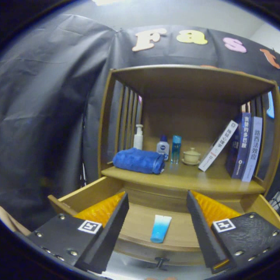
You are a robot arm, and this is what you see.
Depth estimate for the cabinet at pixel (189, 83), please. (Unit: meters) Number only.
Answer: 0.414
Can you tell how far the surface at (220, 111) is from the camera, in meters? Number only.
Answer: 0.558
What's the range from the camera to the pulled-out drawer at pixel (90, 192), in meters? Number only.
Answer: 0.320
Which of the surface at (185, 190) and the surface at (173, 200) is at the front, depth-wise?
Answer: surface at (185, 190)
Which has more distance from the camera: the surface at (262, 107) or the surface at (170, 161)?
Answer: surface at (170, 161)
